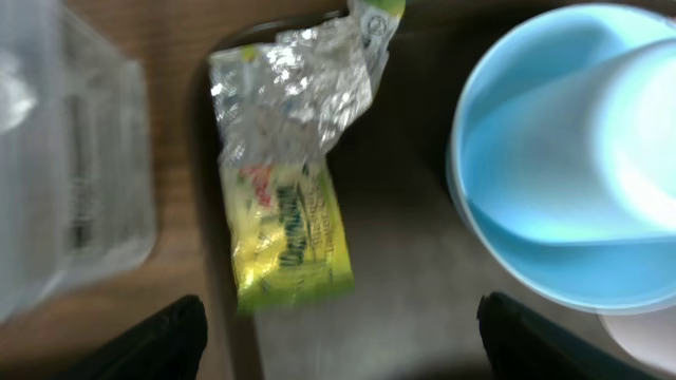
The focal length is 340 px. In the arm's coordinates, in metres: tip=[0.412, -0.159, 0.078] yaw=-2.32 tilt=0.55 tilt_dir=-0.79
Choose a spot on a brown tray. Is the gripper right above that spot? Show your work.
Brown tray: pixel (395, 331)
Going straight down, the gripper lands at: (334, 275)
Gap right in the image ≈ 0.032 m
Gap up in the image ≈ -0.032 m
Image right, in the arm's axes = (cos(yaw), sin(yaw)) = (cos(-2.32), sin(-2.32)) = (-0.681, -0.732)
Image up, in the arm's axes = (-sin(yaw), cos(yaw)) = (0.732, -0.681)
Move = gap right × image right + gap up × image up = 0.032 × (-0.681, -0.732) + (-0.032) × (0.732, -0.681) = (-0.045, -0.002) m
Goal = tip + move = (0.412, -0.159) + (-0.045, -0.002) = (0.367, -0.161) m
Length of the move = √((-0.045)² + (-0.002)²) = 0.045 m
Lined up (within 0.02 m)? 0.045 ≥ 0.02, so no
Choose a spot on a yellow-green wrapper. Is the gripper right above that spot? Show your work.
Yellow-green wrapper: pixel (289, 246)
Going straight down, the gripper lands at: (334, 275)
Gap right in the image ≈ -0.021 m
Gap up in the image ≈ 0.013 m
Image right, in the arm's axes = (cos(yaw), sin(yaw)) = (cos(-2.32), sin(-2.32)) = (-0.681, -0.732)
Image up, in the arm's axes = (-sin(yaw), cos(yaw)) = (0.732, -0.681)
Move = gap right × image right + gap up × image up = -0.021 × (-0.681, -0.732) + 0.013 × (0.732, -0.681) = (0.024, 0.007) m
Goal = tip + move = (0.412, -0.159) + (0.024, 0.007) = (0.436, -0.152) m
Length of the move = √(0.024² + 0.007²) = 0.025 m
Lined up (within 0.02 m)? 0.025 ≥ 0.02, so no
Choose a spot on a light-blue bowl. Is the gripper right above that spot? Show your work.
Light-blue bowl: pixel (614, 278)
Going straight down, the gripper lands at: (334, 275)
Gap right in the image ≈ 0.115 m
Gap up in the image ≈ 0.003 m
Image right, in the arm's axes = (cos(yaw), sin(yaw)) = (cos(-2.32), sin(-2.32)) = (-0.681, -0.732)
Image up, in the arm's axes = (-sin(yaw), cos(yaw)) = (0.732, -0.681)
Move = gap right × image right + gap up × image up = 0.115 × (-0.681, -0.732) + 0.003 × (0.732, -0.681) = (-0.076, -0.086) m
Goal = tip + move = (0.412, -0.159) + (-0.076, -0.086) = (0.336, -0.245) m
Length of the move = √((-0.076)² + (-0.086)²) = 0.115 m
Lined up (within 0.02 m)? 0.115 ≥ 0.02, so no
